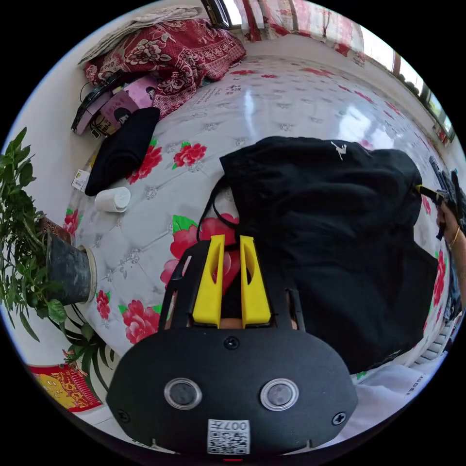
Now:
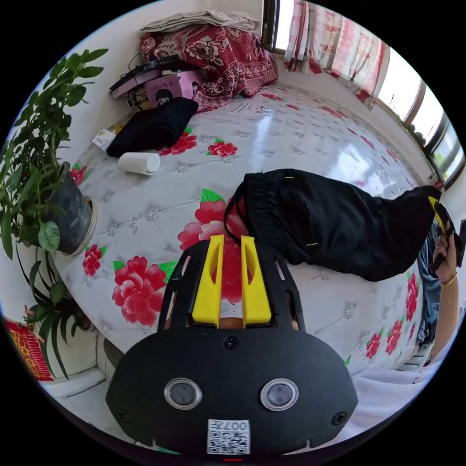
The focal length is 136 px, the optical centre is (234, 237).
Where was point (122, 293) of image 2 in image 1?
[132, 333]
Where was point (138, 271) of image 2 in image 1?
[138, 313]
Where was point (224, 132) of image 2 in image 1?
[191, 131]
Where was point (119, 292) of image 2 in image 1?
[130, 333]
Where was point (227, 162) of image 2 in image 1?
[196, 170]
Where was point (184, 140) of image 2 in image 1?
[149, 157]
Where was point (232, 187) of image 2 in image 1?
[203, 204]
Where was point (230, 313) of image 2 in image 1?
hidden
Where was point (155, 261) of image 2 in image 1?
[149, 304]
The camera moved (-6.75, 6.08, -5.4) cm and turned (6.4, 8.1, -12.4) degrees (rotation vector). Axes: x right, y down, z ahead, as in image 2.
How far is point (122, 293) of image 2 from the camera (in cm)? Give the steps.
In image 1: (132, 333)
Lens distortion: too large to triangulate
Estimated depth ≈ 19.0 cm
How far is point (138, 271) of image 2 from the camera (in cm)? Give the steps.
In image 1: (138, 313)
Lens distortion: too large to triangulate
Estimated depth ≈ 21.0 cm
